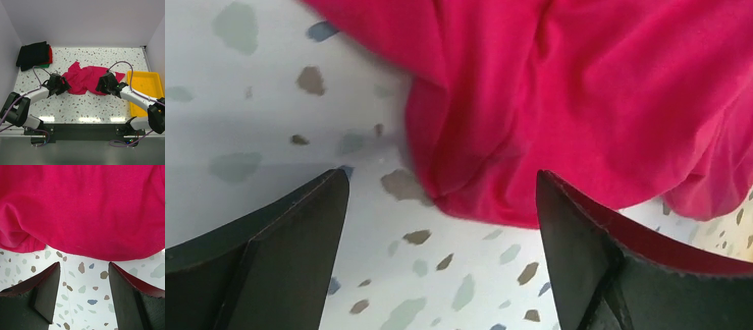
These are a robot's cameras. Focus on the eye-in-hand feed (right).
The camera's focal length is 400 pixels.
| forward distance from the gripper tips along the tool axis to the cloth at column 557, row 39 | 46 mm |
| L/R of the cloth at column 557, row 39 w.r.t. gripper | right |
